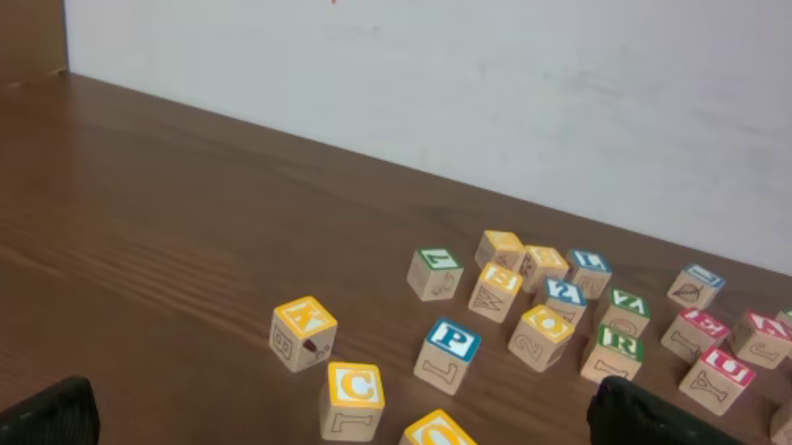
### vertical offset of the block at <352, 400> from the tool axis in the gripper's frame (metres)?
0.128 down

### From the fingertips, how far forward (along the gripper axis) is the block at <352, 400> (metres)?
0.131

